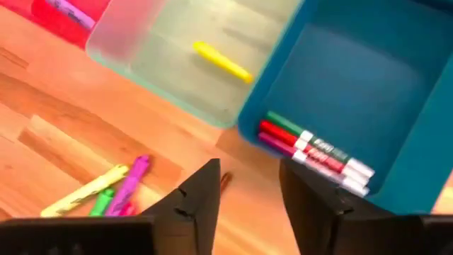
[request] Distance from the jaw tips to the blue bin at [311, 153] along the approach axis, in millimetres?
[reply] 136 millimetres.
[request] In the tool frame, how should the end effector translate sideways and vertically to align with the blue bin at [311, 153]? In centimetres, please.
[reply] 7.9 centimetres right, then 6.3 centimetres down.
